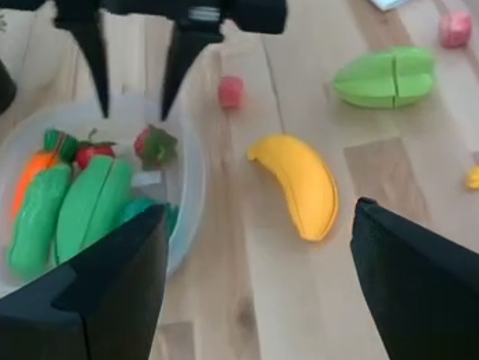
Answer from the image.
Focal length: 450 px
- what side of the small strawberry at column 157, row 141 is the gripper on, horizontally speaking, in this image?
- right
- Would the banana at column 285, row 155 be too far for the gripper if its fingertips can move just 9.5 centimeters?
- yes
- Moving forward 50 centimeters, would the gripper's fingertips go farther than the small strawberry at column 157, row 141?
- yes
